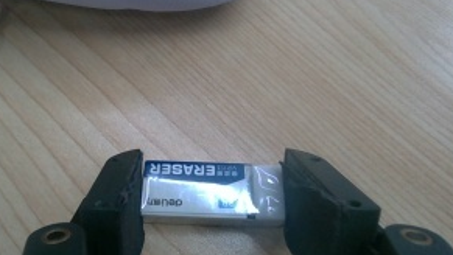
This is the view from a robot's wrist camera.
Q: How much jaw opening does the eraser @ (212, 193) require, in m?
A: 0.016 meters
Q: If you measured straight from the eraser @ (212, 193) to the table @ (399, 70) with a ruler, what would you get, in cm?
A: 10.1 centimeters
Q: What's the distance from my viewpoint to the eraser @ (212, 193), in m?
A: 0.086 meters
